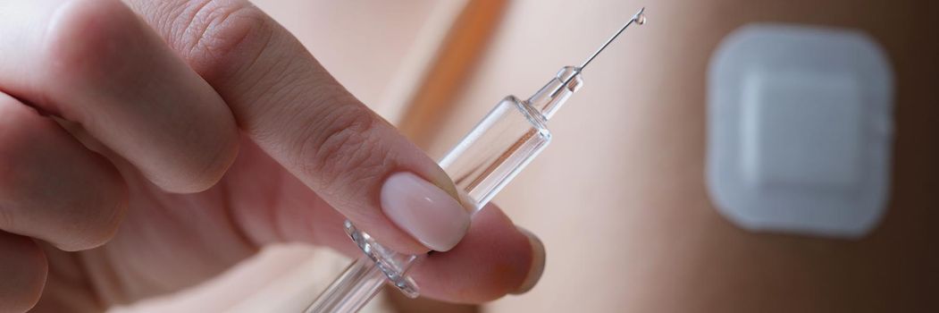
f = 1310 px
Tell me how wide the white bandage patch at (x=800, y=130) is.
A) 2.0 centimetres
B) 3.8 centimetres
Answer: B)
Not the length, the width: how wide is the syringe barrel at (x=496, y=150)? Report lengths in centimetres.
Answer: 0.9 centimetres
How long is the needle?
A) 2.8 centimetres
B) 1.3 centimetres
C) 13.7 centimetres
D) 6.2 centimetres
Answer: B)
